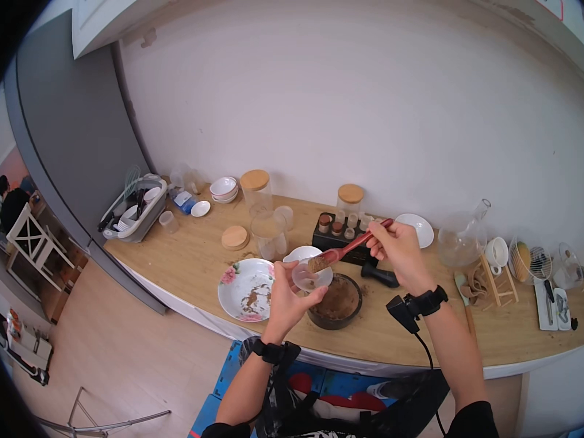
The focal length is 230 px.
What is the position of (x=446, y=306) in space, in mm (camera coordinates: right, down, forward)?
(221, 129, 251)

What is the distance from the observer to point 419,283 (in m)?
0.275

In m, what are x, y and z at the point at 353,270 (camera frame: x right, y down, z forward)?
(0.180, 0.154, 0.635)

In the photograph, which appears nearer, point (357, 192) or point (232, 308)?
point (232, 308)

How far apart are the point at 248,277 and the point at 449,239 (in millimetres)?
647

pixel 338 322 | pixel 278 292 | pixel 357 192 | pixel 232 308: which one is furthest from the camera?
pixel 357 192

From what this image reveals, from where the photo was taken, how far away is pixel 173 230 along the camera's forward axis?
0.808m

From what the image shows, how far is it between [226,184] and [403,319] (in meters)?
0.779

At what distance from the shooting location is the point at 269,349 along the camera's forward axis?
1.096ft

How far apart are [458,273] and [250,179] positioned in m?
0.759

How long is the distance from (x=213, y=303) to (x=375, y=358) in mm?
476

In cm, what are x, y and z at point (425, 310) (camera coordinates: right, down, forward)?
(19.1, 13.3, 26.4)

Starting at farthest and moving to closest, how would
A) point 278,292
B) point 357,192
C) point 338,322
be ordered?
point 357,192, point 338,322, point 278,292

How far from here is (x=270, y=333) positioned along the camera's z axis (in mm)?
348

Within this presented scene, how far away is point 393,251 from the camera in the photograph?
30.8cm

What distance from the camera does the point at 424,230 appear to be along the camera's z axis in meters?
0.668

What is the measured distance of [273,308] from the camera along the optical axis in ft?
1.216

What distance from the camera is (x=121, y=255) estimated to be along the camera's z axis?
2.378ft

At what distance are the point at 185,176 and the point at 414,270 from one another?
0.966m

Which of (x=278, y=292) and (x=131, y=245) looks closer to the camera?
(x=278, y=292)

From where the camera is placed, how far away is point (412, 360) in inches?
18.09

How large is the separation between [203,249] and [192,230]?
0.390ft

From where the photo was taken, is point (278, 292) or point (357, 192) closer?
point (278, 292)
